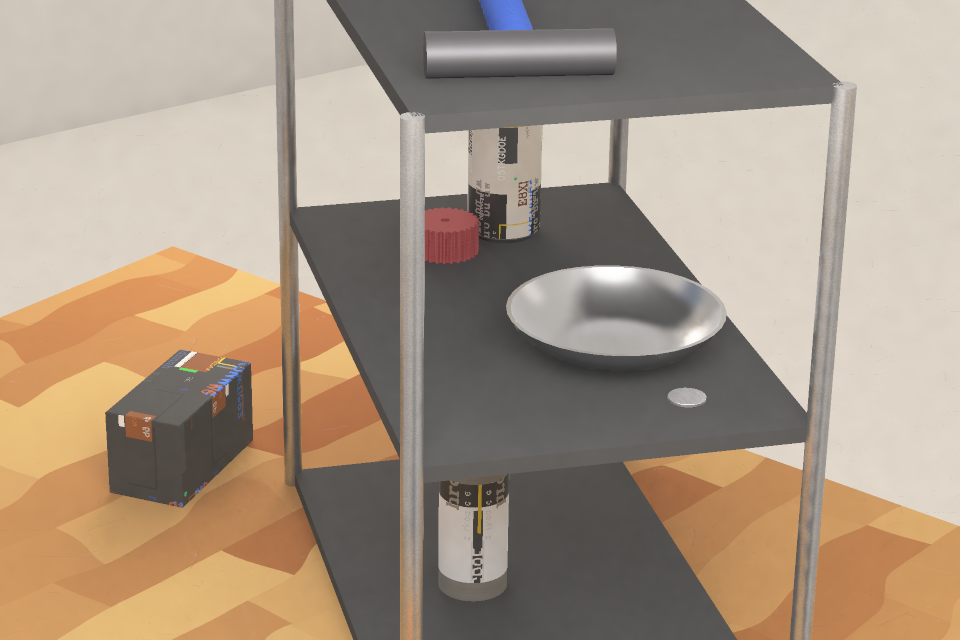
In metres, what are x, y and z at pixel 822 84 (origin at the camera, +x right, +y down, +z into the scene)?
(0.199, -0.137, 1.414)

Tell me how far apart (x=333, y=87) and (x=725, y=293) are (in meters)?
1.380

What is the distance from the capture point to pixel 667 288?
164.1 centimetres

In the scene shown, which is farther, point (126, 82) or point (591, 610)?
point (126, 82)

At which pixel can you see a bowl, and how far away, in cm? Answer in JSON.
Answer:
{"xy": [616, 316], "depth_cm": 163.8}

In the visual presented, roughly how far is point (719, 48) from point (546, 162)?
144.46 inches

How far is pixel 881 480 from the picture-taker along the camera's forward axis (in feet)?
12.700

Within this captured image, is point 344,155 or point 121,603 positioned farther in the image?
point 344,155

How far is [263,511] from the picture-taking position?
1.872 metres

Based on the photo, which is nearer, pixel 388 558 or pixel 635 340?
pixel 635 340

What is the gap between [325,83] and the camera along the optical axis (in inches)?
219.63

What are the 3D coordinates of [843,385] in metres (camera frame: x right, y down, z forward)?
(0.624, 0.112, 4.182)

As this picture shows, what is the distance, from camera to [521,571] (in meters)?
1.774

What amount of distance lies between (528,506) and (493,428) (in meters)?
0.376

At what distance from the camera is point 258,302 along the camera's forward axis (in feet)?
7.308

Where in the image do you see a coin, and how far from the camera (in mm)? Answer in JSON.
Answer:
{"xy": [687, 397], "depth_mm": 1534}

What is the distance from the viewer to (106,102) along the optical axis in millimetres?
5312

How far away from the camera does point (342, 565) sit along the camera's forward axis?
70.03 inches

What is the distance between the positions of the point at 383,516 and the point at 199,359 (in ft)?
0.718
